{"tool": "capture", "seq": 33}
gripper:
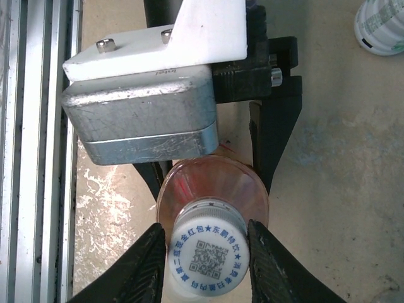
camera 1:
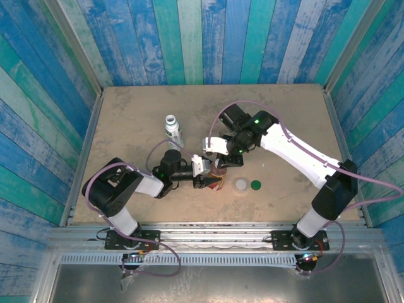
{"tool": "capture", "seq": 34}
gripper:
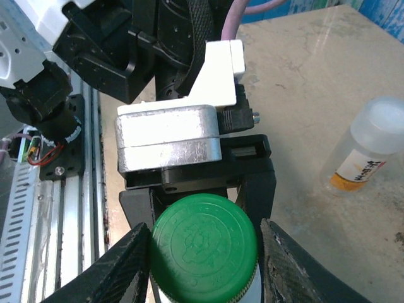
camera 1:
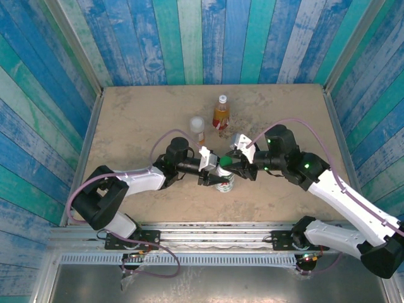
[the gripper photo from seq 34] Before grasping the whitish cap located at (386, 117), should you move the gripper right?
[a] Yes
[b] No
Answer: a
